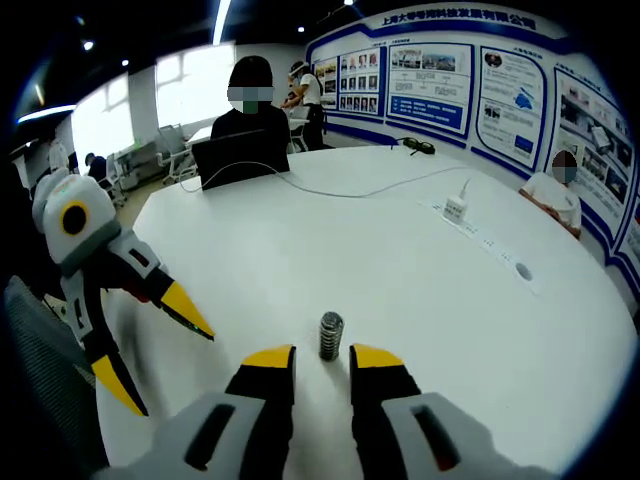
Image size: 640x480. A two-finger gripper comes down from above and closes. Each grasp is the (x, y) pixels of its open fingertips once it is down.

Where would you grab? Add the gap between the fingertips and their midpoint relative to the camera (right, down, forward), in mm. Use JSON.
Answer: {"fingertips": [[305, 339], [356, 342]], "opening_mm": 37, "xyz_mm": [5, 68, 142]}

